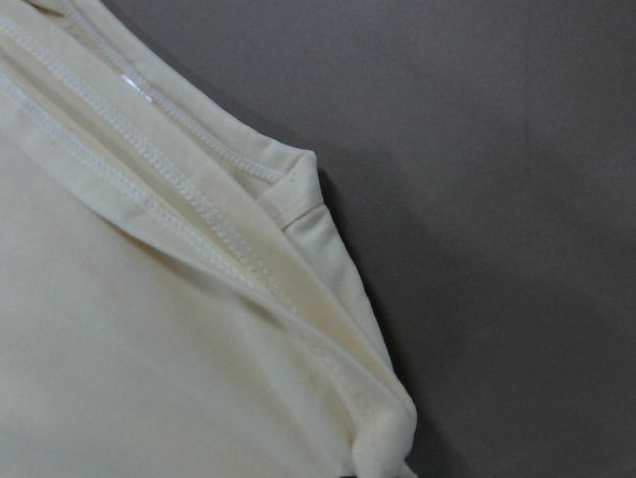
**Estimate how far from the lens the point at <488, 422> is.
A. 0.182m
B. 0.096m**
A.

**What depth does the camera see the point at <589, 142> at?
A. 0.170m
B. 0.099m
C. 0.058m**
A.

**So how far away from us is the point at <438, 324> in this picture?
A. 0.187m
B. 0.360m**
A.

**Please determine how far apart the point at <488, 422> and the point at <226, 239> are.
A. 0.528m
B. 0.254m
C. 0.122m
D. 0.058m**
C.

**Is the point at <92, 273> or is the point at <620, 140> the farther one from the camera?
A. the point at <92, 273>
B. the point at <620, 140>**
A.

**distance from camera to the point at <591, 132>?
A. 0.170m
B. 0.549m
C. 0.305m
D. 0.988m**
A.

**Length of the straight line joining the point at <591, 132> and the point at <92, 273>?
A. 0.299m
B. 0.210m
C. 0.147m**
B.

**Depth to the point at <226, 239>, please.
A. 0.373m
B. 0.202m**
B.

